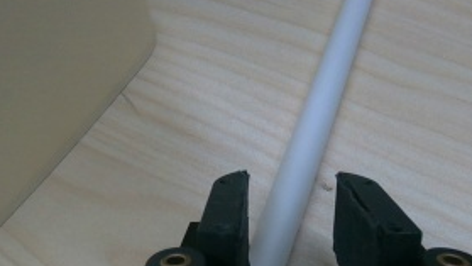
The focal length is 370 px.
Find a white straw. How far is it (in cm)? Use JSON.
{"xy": [281, 217], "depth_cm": 11.7}
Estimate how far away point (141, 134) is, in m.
0.143
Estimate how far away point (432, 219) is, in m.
0.122
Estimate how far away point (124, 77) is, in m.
0.151
